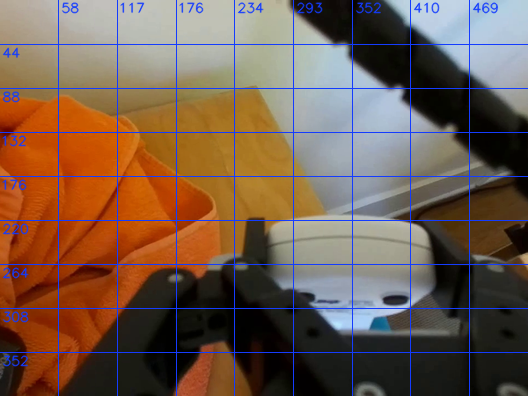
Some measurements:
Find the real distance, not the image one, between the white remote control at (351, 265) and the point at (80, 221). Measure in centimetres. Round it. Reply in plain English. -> My estimate is 20 centimetres.
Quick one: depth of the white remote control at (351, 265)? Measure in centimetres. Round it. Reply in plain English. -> Around 14 centimetres.
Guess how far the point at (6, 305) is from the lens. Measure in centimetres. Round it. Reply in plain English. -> About 22 centimetres from the camera.
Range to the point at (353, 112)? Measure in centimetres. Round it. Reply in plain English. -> Estimated at 68 centimetres.
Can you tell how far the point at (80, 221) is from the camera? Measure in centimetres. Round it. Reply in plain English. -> Somewhere near 27 centimetres.
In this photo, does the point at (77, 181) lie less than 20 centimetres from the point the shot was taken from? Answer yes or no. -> no
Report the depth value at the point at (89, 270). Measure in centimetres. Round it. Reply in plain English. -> Close to 29 centimetres.
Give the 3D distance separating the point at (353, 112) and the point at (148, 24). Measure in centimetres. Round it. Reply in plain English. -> Around 39 centimetres.
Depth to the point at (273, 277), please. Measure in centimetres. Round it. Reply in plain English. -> Close to 14 centimetres.
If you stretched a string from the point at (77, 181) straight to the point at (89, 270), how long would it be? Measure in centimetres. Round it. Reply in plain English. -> They're about 6 centimetres apart.
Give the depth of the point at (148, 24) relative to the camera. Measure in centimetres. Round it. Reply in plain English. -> Roughly 39 centimetres from the viewpoint.
